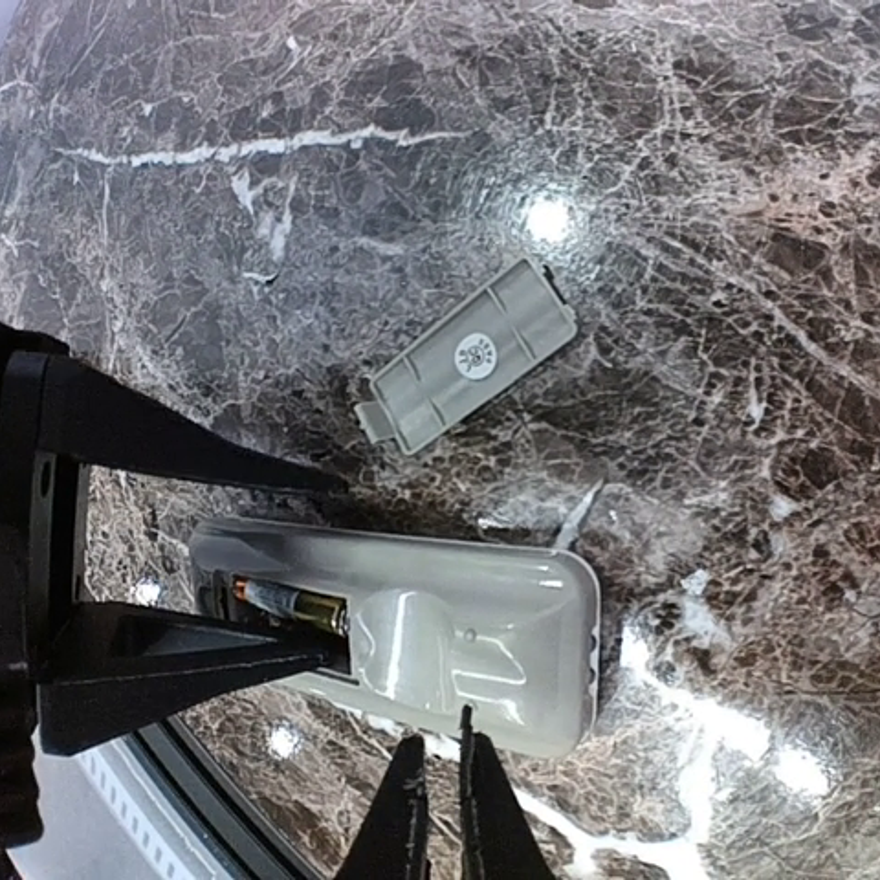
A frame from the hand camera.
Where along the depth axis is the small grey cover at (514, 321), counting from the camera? Around 5.7 in.
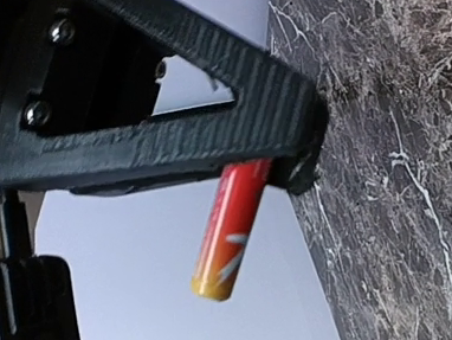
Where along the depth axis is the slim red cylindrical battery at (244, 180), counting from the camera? Around 3.3 in.
